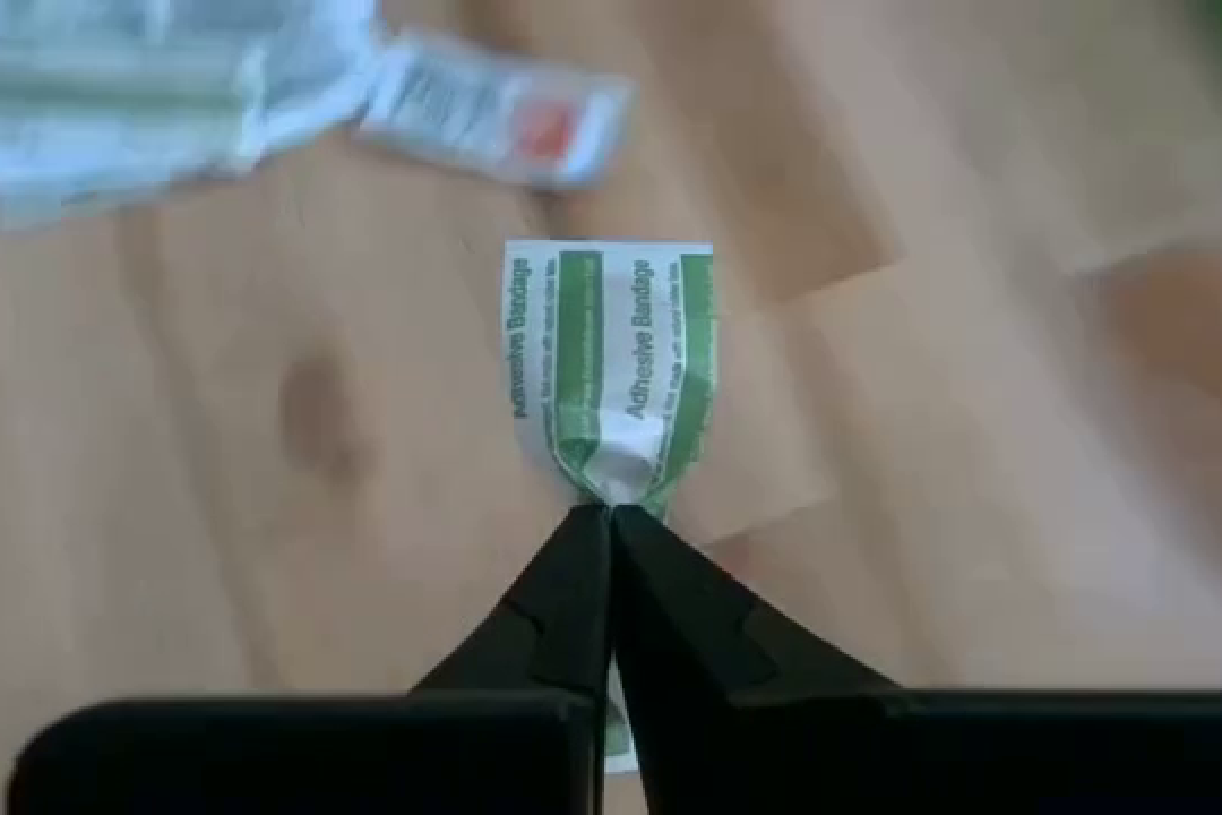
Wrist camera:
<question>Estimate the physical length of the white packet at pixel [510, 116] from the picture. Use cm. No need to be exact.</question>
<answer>I'd say 6 cm.</answer>
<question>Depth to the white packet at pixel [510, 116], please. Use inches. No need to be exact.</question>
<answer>Maybe 7 in.</answer>
